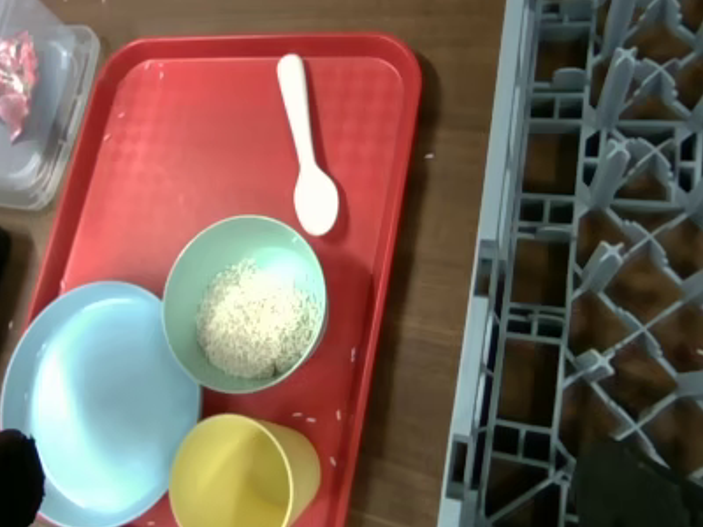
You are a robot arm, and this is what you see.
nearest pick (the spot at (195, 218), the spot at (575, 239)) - The spot at (575, 239).
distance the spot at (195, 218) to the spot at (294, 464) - 0.21m.
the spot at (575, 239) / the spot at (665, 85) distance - 0.11m.
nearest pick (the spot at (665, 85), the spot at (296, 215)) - The spot at (665, 85).
